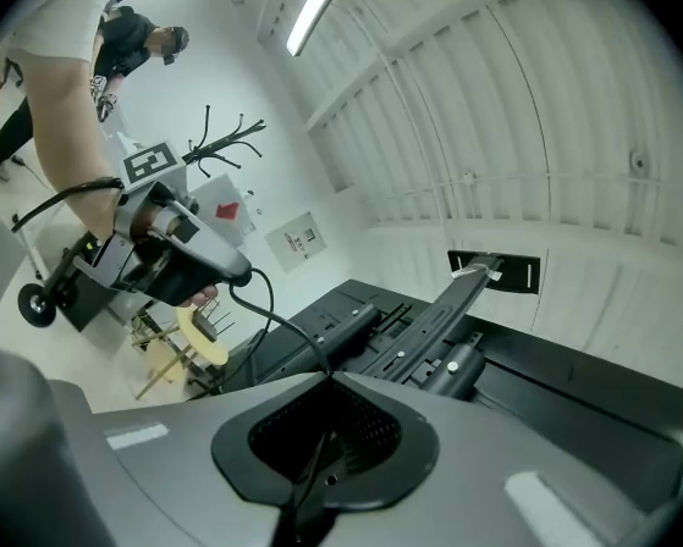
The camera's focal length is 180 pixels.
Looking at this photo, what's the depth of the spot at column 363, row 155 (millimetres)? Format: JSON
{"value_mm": 1950}
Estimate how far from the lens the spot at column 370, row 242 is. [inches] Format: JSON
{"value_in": 102.1}
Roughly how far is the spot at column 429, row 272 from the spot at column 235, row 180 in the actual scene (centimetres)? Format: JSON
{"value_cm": 245.0}
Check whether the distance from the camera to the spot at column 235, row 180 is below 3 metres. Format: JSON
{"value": true}
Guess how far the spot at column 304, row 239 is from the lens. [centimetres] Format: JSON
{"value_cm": 207.7}
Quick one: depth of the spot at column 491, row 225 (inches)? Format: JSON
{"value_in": 47.4}
